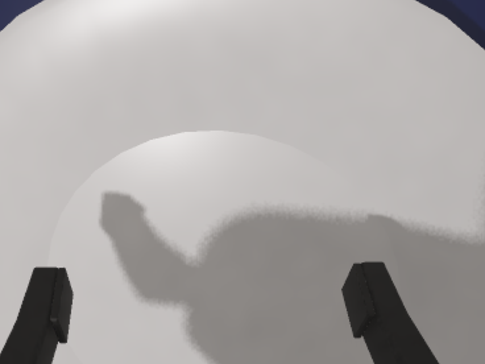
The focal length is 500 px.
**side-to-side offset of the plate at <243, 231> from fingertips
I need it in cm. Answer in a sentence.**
The left/right displacement of the plate at <243, 231> relative to the tool tip is 1.3 centimeters to the right.

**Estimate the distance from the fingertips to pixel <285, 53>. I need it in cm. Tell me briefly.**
Straight-line range from the fingertips to pixel <285, 53>: 6.5 centimeters.

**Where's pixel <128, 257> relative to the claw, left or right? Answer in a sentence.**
Measured against the claw, pixel <128, 257> lies left.

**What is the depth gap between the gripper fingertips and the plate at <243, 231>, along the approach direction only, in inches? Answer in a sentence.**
Projected onto the approach axis, the distance from the fingertips to the plate at <243, 231> comes to 1.0 inches.

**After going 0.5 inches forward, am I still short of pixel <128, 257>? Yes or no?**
yes

